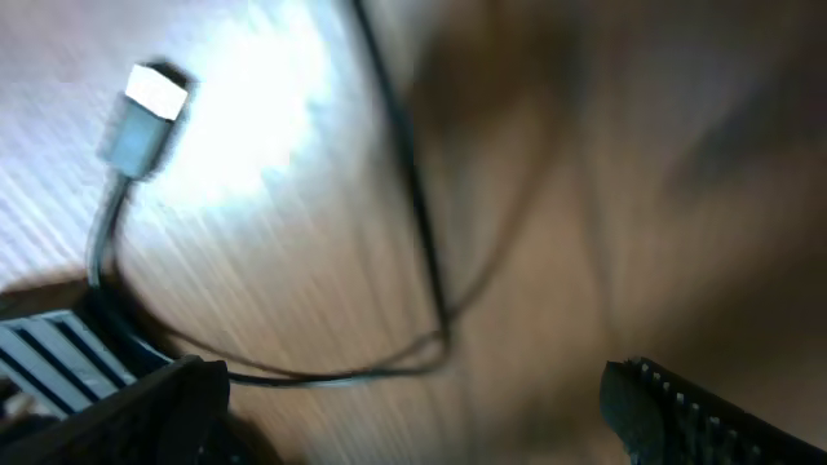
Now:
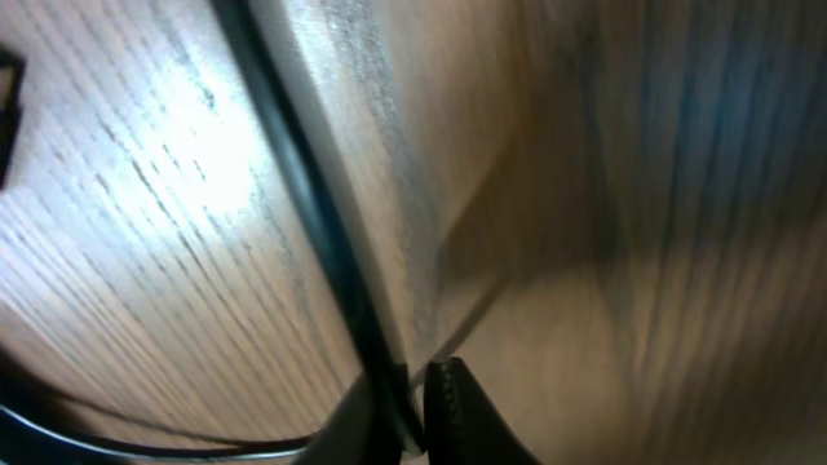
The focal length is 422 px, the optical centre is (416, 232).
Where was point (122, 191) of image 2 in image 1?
[242, 173]
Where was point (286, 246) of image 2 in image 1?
[357, 215]
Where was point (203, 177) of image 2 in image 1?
[303, 164]
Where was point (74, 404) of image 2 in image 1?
[179, 338]
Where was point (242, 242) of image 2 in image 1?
[325, 212]
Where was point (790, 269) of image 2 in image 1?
[734, 241]
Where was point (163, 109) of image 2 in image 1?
[281, 115]
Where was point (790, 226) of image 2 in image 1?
[732, 208]
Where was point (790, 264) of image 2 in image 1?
[733, 237]
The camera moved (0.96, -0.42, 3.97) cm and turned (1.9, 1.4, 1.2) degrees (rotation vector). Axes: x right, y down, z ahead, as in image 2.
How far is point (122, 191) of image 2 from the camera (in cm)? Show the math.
Match in image 1: (242, 173)
Lens distortion: small
With the camera's turn undone = (242, 173) rotated by (-1.9, -1.4, -1.2) degrees = (229, 190)
Shift in x = 229 − 122 = 107 px
Pixels from centre = 229 − 416 = -187 px
Depth = (focal length × move right − pixels from centre × move ahead) ÷ shift = (422 × 0.96 − (-187) × 3.97) ÷ 107 = (405.12 − (-742.39)) ÷ 107 = 1147.51 ÷ 107 = 10.7 cm
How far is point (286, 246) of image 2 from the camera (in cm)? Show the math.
Match in image 1: (357, 215)
Lens distortion: small
With the camera's turn undone = (357, 215) rotated by (-1.9, -1.4, -1.2) degrees = (346, 230)
Shift in x = 346 − 286 = 60 px
Pixels from centre = 346 − 416 = -70 px
Depth = (focal length × move right − pixels from centre × move ahead) ÷ shift = (422 × 0.96 − (-70) × 3.97) ÷ 60 = (405.12 − (-277.9)) ÷ 60 = 683.02 ÷ 60 = 11.4 cm
